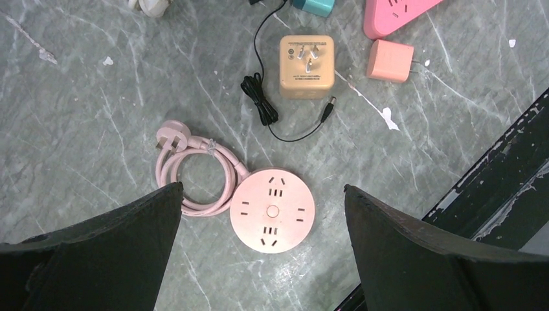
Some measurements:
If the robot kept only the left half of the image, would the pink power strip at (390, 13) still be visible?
No.
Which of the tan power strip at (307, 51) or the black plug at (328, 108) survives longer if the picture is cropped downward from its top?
The black plug.
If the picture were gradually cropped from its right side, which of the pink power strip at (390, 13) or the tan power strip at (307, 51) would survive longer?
The tan power strip.
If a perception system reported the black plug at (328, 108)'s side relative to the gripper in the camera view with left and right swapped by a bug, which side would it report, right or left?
Left.
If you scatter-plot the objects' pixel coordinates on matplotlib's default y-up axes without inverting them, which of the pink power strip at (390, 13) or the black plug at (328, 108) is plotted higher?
The black plug.
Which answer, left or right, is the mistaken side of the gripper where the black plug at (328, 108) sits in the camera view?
Left.
